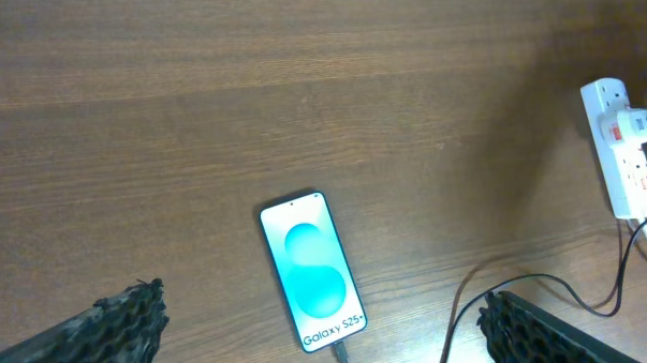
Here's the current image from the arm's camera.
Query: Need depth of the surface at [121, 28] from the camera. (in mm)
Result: 375
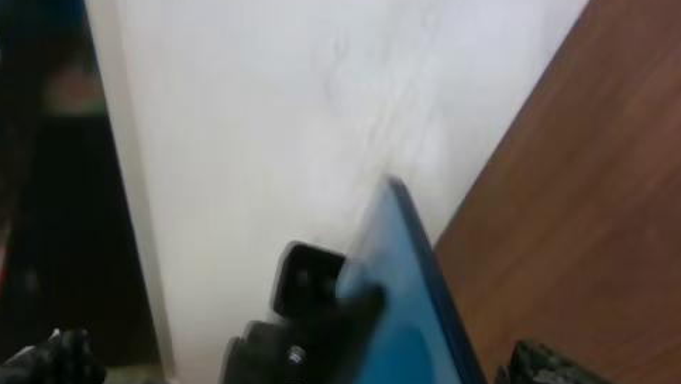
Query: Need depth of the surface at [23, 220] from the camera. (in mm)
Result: 1058
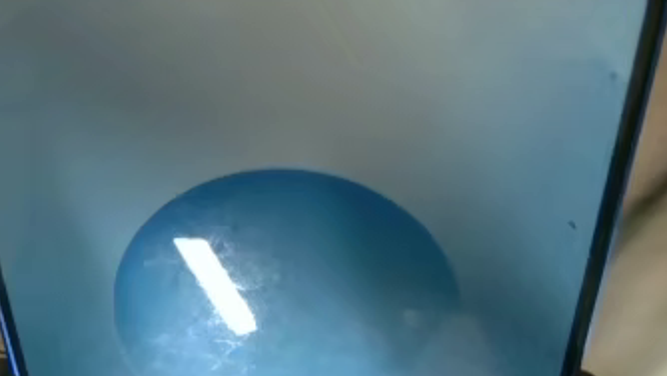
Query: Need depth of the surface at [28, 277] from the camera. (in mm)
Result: 80
